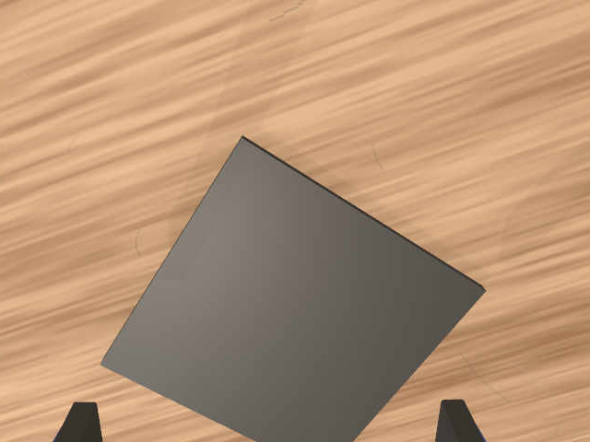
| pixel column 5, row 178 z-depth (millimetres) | 152 |
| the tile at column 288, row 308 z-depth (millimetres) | 168 |
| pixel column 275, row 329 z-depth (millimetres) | 170 |
